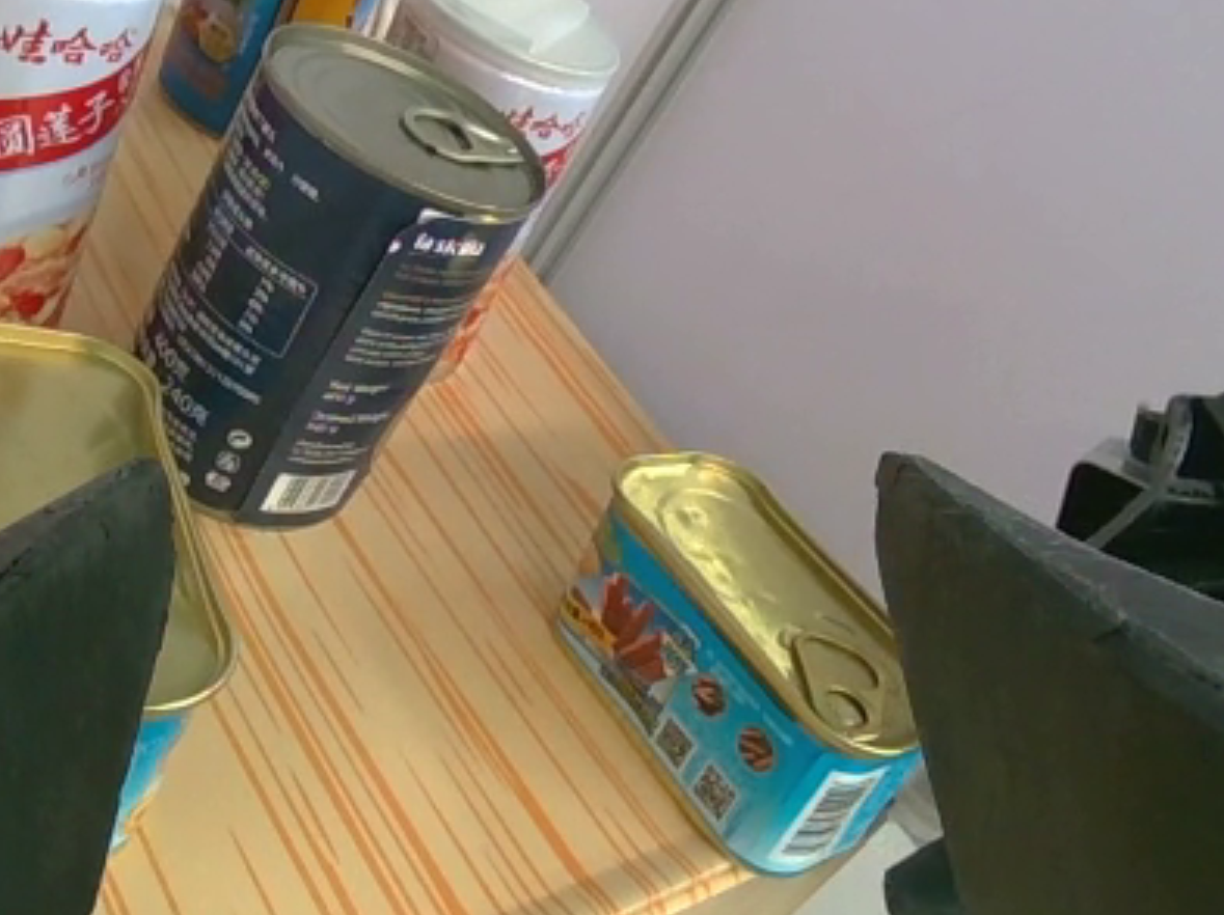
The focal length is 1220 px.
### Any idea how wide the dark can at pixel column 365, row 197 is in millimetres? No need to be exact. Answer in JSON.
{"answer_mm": 68}

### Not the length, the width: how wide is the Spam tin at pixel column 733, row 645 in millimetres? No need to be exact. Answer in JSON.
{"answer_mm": 66}

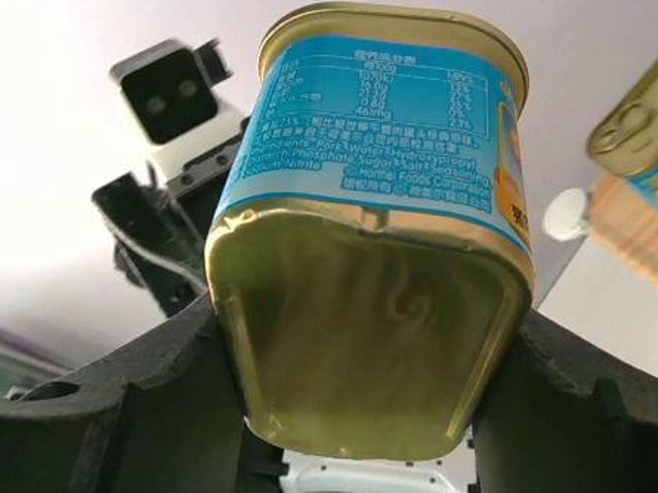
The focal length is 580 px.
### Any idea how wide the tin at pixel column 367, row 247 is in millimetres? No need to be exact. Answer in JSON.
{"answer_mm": 47}

